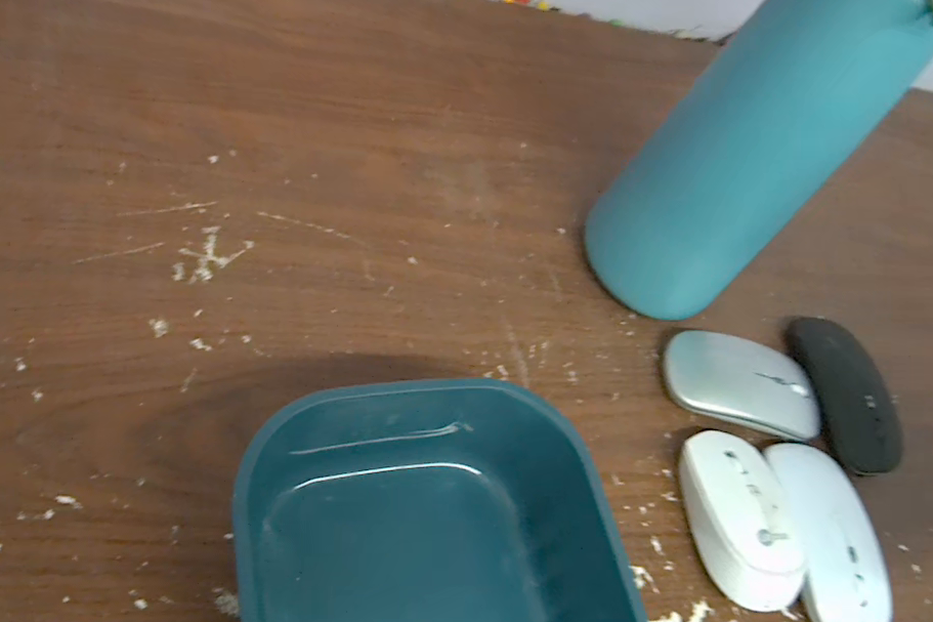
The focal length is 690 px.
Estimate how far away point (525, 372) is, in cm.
41.1
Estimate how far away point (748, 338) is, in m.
0.45
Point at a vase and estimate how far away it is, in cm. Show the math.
Location: (812, 71)
Edge pixels: (702, 75), (822, 182)
Size in the image = sqrt((822 - 702)**2 + (182 - 75)**2) = 161 px
Actual size ~ 8.0 cm
Depth = focal length * actual size / size in the image = 690 * 8.0 / 161 = 34.3 cm
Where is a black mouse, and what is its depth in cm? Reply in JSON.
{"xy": [860, 417], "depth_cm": 44.5}
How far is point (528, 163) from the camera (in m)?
0.49
